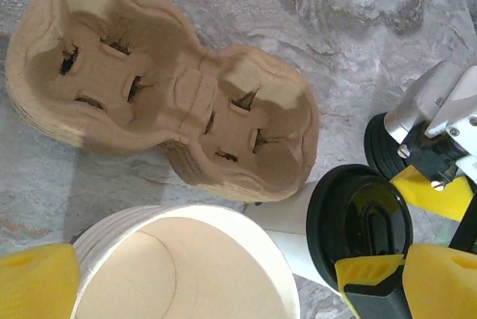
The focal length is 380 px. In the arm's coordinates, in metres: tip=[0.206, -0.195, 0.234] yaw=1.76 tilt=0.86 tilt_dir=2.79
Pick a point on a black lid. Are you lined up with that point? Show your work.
Black lid: at (358, 218)
Spot straight below the gripper: (87, 236)
Offset right in the picture ≈ 0.139 m
Offset up in the picture ≈ 0.013 m
Picture right, in the arm's axes = (cos(yaw), sin(yaw)) = (cos(1.76), sin(1.76)) = (-0.188, 0.982)
Picture up, in the arm's axes = (-sin(yaw), cos(yaw)) = (-0.982, -0.188)
Move = offset right × picture right + offset up × picture up = 0.139 × (-0.188, 0.982) + 0.013 × (-0.982, -0.188) = (-0.039, 0.134) m
Target = tip + move = (0.206, -0.195) + (-0.039, 0.134) = (0.167, -0.061) m
Length of the move = √((-0.039)² + 0.134²) = 0.140 m
Lined up (within 0.02 m)? 0.140 ≥ 0.02, so no
